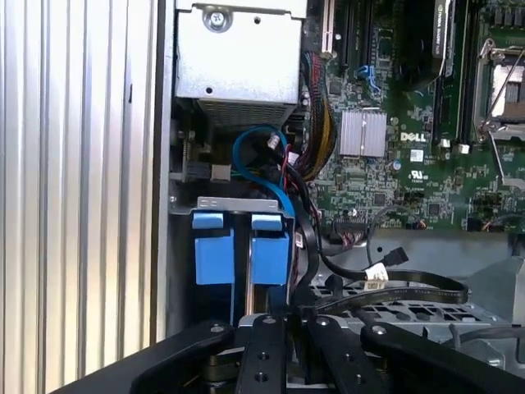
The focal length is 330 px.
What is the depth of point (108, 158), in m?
0.321
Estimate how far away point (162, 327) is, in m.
0.171
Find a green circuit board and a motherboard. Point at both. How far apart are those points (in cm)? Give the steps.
Green circuit board: pixel (449, 186), depth ≈ 32.7 cm
Motherboard: pixel (435, 166), depth ≈ 32.4 cm
Gap in the image plane ≈ 2.6 cm
Depth gap = 32.7 - 32.4 = 0.3 cm
Distance = sqrt(gap in the image plane^2 + depth gap^2) = sqrt(2.6^2 + 0.3^2) = 2.6 cm
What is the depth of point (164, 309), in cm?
17.0
